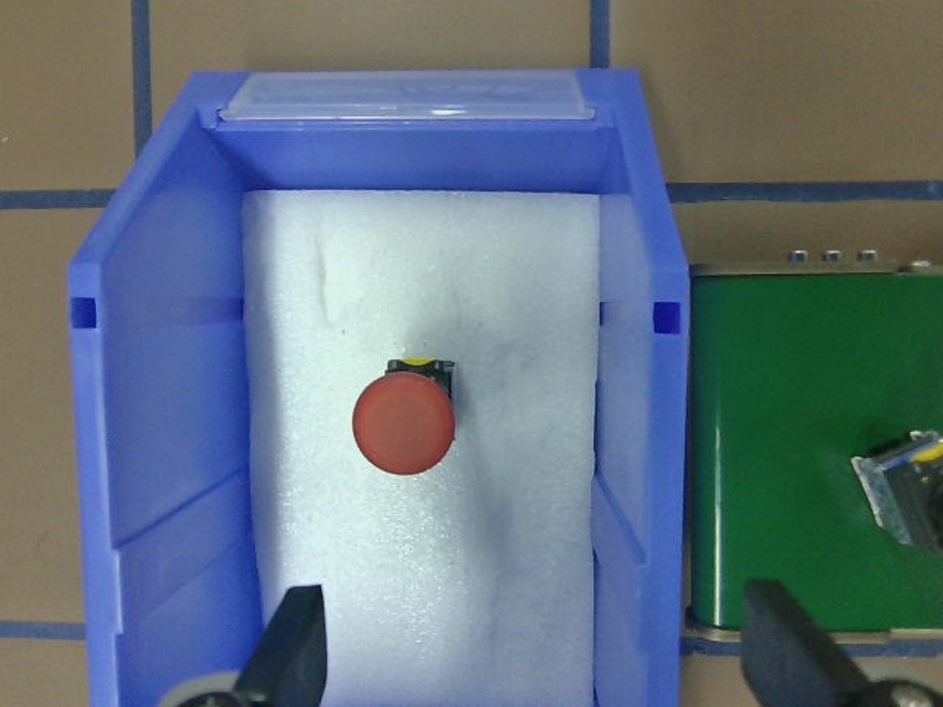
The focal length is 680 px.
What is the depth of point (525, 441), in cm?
32.7
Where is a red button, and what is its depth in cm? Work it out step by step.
Pixel: (404, 416)
Endpoints: (352, 422), (454, 422)
Size in the image = 454 - 352 = 102 px
Actual size ~ 3.8 cm
Depth = focal length * actual size / size in the image = 680 * 3.8 / 102 = 25.3 cm
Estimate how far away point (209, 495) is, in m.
0.298
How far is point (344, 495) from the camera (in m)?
0.333
